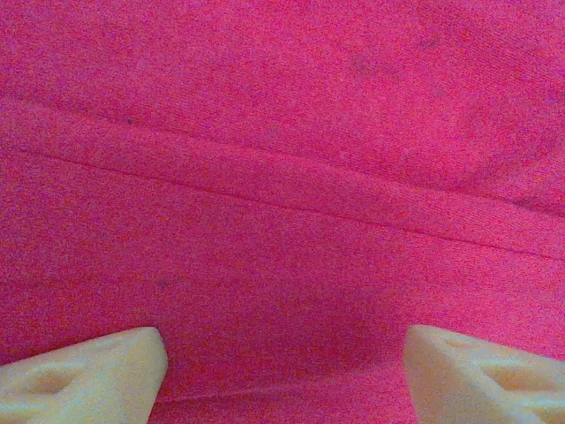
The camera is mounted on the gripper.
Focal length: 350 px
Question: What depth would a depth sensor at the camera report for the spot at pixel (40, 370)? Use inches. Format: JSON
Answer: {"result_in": 2.7}

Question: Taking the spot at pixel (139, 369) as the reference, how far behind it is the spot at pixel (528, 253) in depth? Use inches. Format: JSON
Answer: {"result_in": 1.3}

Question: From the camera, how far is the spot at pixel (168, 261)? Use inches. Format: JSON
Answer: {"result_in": 3.5}

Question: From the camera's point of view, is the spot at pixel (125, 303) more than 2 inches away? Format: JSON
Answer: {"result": true}

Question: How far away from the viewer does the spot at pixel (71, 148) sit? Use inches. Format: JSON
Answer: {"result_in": 3.1}

